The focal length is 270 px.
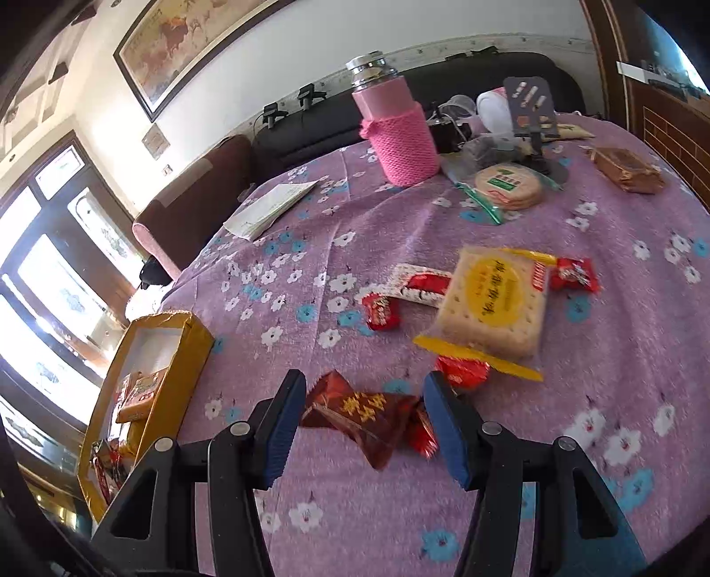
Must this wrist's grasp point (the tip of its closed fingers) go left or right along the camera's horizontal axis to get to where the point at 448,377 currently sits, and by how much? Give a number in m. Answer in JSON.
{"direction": "right", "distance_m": 0.050}

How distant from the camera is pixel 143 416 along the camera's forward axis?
0.210 meters

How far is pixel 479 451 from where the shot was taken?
0.217ft

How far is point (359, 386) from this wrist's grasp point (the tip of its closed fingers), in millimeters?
62

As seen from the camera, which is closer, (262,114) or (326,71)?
(326,71)

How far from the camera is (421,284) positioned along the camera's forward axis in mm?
204

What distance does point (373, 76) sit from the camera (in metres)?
0.230

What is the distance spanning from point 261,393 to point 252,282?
171 mm

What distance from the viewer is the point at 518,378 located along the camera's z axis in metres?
0.144

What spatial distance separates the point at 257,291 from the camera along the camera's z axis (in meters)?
0.318

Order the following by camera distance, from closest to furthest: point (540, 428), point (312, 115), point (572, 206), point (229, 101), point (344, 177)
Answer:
point (540, 428) → point (572, 206) → point (344, 177) → point (312, 115) → point (229, 101)

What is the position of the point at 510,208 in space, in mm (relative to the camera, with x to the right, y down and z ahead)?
(145, -94, 226)

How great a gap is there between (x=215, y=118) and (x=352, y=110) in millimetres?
1109

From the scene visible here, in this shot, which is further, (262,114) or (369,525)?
(262,114)

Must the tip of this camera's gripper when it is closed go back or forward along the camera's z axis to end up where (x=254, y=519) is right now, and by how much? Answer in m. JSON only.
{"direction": "back", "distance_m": 0.084}

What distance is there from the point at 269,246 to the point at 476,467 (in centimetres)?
35.2

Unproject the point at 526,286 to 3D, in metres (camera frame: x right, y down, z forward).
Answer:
(0.109, -0.012, 0.158)

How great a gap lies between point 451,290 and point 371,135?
0.765ft

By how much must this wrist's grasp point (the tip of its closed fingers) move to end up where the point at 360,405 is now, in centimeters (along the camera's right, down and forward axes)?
(-0.2, 2.0, 1.9)

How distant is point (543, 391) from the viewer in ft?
0.430

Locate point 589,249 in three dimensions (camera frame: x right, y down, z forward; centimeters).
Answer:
(18.7, -4.6, 16.3)

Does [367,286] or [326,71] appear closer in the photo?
[367,286]

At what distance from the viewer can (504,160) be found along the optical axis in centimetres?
26.7

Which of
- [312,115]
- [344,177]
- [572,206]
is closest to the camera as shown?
[572,206]

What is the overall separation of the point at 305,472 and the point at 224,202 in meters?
1.644

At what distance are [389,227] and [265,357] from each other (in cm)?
18.2

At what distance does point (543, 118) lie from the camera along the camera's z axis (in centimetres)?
20.3
